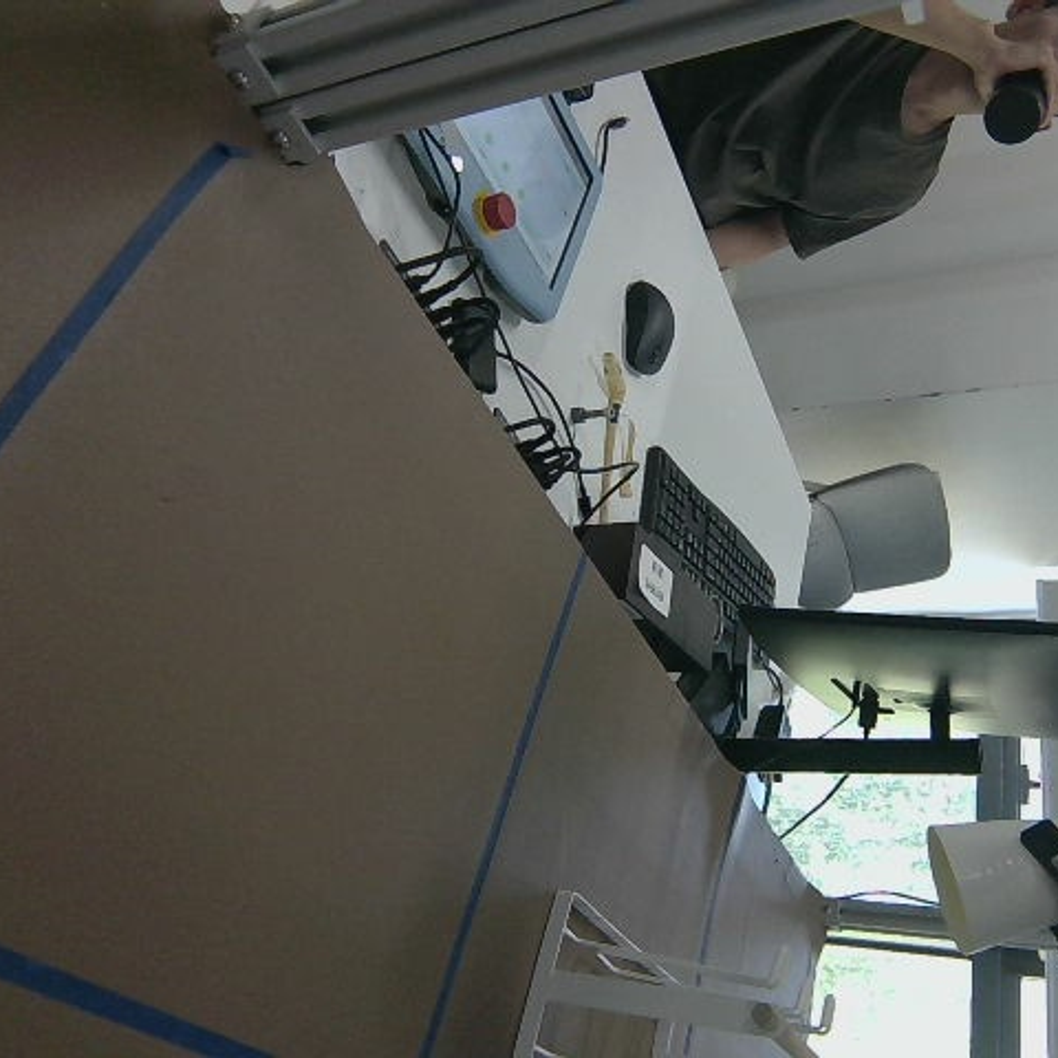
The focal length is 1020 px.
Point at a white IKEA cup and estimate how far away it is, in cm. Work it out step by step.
Position in the image: (997, 893)
Endpoints: (937, 892), (1046, 874)
Span in the image = √((1046 − 937)² + (892 − 874)²) = 110 px
True span ≈ 6.9 cm
Depth = focal length × true span / span in the image = 1020 × 6.9 / 110 = 64.0 cm
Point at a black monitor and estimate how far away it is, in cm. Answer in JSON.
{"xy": [959, 673], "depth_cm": 105.0}
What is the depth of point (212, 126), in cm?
48.1
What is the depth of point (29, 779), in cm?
38.7
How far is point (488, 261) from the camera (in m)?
0.84
